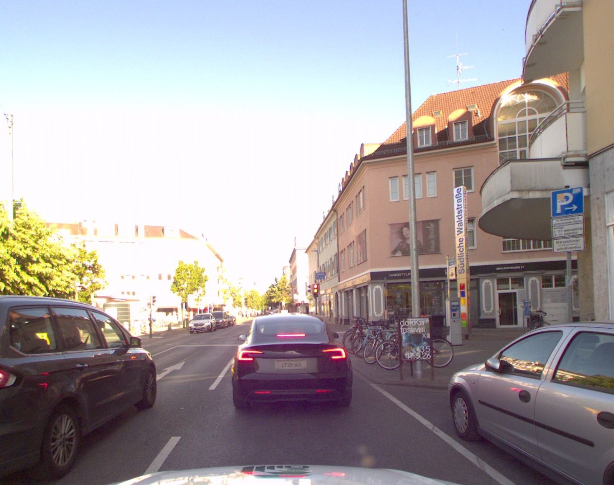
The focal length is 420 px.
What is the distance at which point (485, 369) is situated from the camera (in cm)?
439

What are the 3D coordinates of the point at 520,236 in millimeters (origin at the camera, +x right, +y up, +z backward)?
(7090, 85, -14970)

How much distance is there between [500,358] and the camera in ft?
13.6

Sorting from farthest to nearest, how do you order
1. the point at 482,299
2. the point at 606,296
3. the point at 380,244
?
the point at 380,244
the point at 482,299
the point at 606,296

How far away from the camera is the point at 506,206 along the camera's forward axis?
33.8ft

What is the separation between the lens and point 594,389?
2.90 meters

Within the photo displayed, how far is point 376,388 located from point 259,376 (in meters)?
2.85

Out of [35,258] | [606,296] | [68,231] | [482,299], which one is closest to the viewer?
[606,296]

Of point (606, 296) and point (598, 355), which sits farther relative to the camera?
point (606, 296)

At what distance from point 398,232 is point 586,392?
82.6ft

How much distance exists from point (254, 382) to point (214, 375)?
4165 mm

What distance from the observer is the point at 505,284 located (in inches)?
1026

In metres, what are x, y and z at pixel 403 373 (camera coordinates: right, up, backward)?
(2.05, -2.82, -8.89)

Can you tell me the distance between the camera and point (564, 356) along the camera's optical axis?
3273 millimetres

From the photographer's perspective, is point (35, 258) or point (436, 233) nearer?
point (35, 258)

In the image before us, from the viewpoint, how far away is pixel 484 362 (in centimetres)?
424

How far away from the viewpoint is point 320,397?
219 inches

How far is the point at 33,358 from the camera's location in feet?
11.2

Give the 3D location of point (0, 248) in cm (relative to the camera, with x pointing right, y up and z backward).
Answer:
(-1243, -21, -1586)

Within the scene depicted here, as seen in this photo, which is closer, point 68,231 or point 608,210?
point 608,210

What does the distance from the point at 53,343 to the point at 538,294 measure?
87.0ft

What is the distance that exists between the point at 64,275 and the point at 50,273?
650 millimetres

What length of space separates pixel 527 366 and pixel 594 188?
7.05 metres
